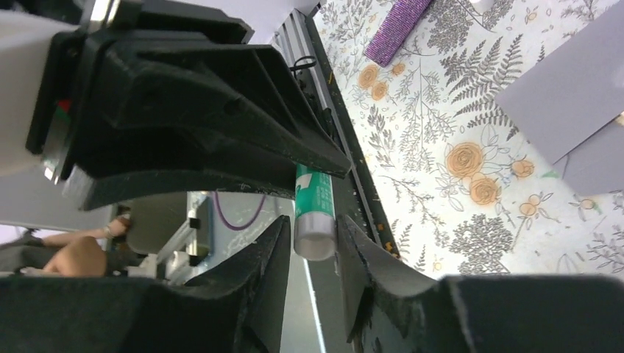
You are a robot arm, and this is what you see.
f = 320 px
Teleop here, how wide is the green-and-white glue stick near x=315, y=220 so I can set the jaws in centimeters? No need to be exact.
2 centimeters
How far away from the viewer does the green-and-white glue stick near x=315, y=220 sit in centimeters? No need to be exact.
14 centimeters
